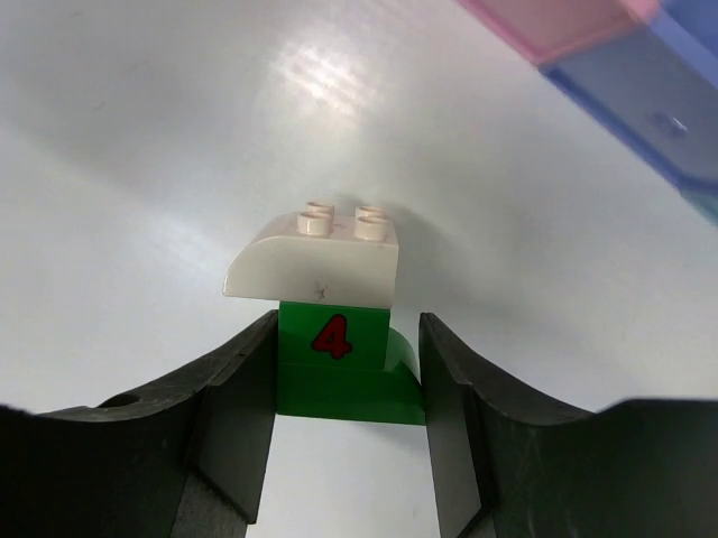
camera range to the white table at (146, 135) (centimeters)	17.6
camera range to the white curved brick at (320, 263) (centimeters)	11.6
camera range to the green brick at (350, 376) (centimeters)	12.6
